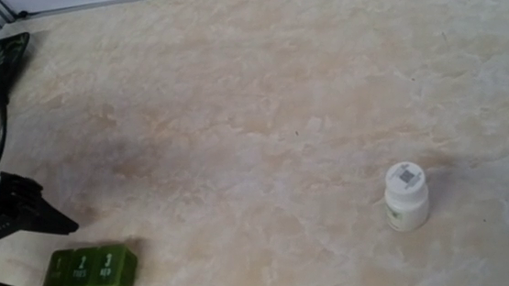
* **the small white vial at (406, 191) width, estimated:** 2.8 centimeters
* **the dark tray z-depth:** 70.4 centimeters
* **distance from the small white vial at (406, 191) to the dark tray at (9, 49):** 69.9 centimeters
